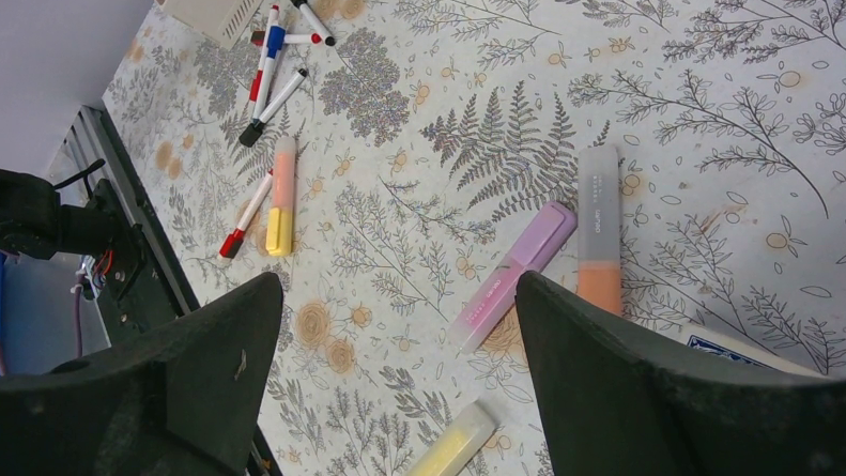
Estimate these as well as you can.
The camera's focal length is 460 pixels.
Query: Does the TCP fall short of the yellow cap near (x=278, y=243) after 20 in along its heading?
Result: no
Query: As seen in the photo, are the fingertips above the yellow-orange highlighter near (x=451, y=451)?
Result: yes
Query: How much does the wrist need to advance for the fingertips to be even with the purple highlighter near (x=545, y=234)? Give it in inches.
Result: 4.0 in
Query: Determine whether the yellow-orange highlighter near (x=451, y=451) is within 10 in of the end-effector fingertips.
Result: yes
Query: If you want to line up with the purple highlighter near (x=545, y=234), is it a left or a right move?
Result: right
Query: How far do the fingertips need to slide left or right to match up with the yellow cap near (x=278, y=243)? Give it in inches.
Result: left 4.5 in
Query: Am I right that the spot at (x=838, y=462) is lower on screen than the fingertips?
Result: yes
